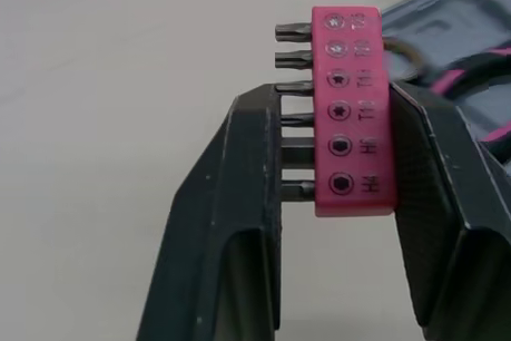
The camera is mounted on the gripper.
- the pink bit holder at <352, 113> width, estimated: 1.5 centimeters.
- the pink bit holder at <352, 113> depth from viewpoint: 8.6 centimeters.
